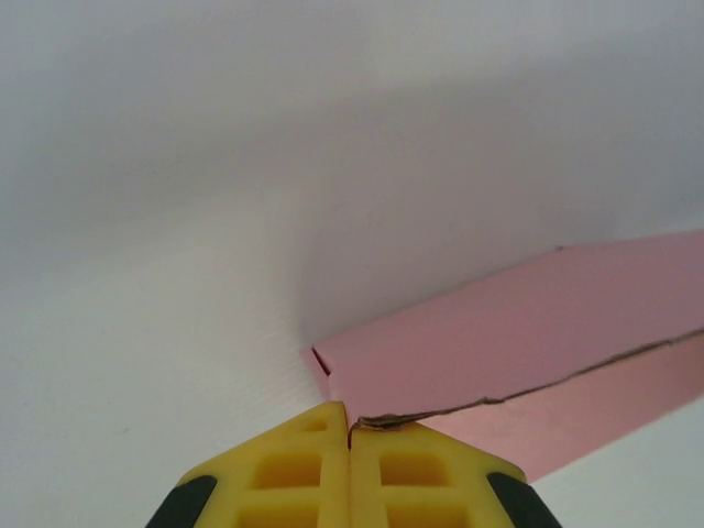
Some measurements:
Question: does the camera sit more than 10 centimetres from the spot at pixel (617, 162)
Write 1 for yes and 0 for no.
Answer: 1

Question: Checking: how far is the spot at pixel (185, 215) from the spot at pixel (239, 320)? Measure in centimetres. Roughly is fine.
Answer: 6 centimetres

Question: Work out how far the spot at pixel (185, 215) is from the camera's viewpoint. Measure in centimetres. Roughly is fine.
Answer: 21 centimetres

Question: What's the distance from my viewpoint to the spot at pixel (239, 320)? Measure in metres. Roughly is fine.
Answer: 0.22 metres

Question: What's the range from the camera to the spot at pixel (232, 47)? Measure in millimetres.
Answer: 214 millimetres

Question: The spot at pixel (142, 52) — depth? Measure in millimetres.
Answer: 210 millimetres

